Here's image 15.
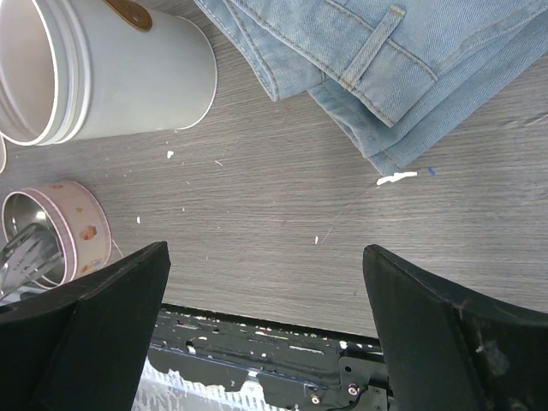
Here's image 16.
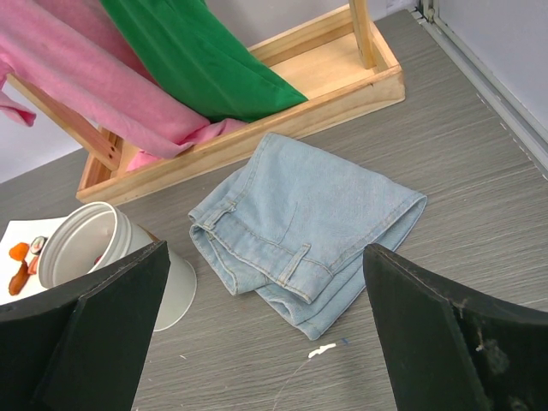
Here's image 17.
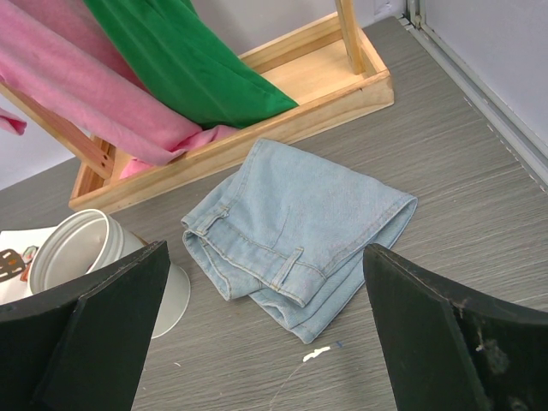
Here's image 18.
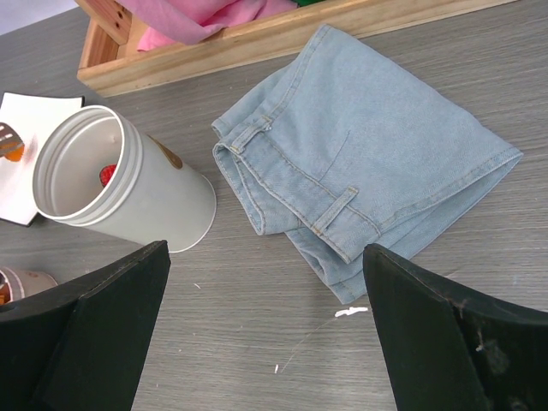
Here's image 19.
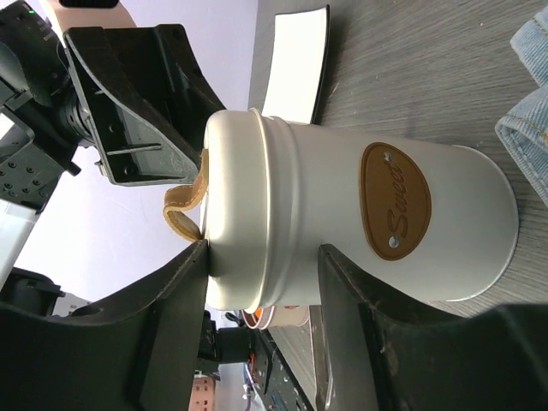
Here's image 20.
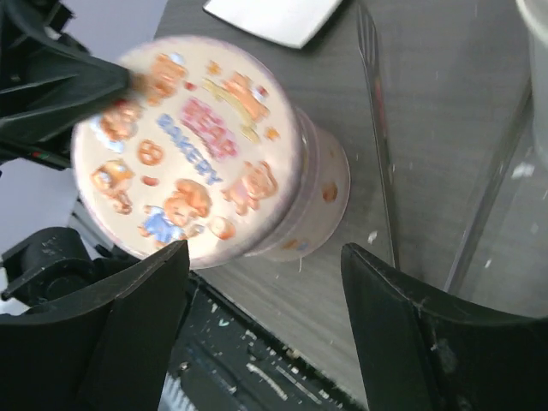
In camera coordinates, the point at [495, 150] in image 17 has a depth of 15.7 inches.
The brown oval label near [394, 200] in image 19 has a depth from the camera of 6.1 inches.
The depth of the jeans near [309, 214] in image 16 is 16.8 inches.
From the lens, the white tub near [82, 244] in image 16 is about 16.0 inches away.
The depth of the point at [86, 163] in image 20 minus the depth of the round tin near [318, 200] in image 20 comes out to -2.4 inches.
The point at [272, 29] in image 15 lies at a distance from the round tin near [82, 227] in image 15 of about 13.2 inches.
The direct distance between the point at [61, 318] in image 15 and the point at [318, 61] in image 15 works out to 8.9 inches.
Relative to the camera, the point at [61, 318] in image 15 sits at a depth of 2.9 inches.
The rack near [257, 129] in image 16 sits 19.9 inches from the camera.
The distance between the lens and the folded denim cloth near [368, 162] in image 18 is 13.1 inches.
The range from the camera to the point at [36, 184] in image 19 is 12.0 inches.
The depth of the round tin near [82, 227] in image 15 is 16.6 inches.
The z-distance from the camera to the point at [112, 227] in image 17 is 13.8 inches.
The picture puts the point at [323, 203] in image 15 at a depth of 11.8 inches.
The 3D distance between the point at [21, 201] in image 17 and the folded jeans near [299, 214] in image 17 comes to 27.0 inches.
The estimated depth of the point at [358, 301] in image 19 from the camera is 3.3 inches.
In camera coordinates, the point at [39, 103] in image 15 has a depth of 10.4 inches.
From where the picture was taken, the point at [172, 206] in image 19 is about 6.3 inches away.
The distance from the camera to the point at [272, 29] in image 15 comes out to 9.7 inches.
